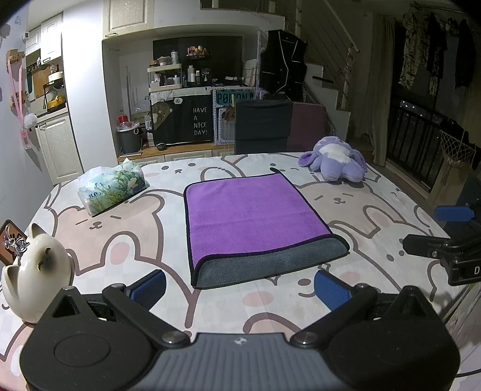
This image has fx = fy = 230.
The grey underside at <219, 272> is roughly 0.039 m across.
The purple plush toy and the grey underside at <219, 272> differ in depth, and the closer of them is the grey underside.
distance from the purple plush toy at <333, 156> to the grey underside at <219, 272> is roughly 0.515 m
